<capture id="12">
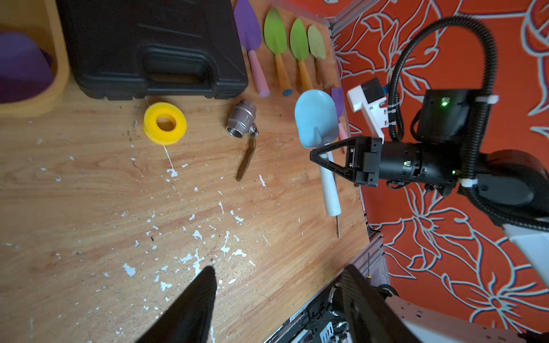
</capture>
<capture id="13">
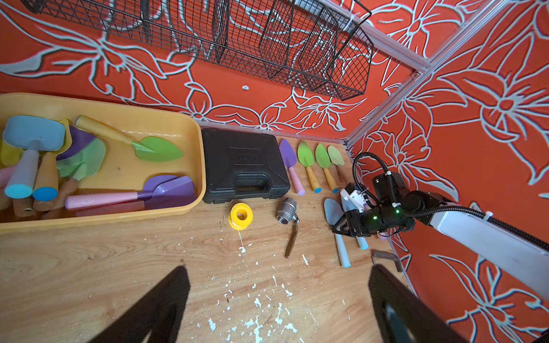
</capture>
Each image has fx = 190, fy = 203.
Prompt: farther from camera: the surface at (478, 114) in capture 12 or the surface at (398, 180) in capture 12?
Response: the surface at (398, 180) in capture 12

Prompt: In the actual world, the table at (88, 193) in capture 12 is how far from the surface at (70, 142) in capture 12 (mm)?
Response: 66 mm

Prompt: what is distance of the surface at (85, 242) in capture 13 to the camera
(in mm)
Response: 348 mm

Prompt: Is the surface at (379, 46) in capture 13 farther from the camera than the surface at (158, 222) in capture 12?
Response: yes

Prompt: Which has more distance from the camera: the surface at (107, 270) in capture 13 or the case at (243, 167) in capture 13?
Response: the case at (243, 167) in capture 13

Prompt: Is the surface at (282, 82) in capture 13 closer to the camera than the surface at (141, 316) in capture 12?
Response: no

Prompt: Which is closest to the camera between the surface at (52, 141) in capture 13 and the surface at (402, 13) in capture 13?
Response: the surface at (52, 141) in capture 13

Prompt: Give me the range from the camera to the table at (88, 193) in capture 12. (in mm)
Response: 256 mm

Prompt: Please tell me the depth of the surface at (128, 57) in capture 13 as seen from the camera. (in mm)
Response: 437 mm

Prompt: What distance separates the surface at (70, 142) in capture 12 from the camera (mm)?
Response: 250 mm

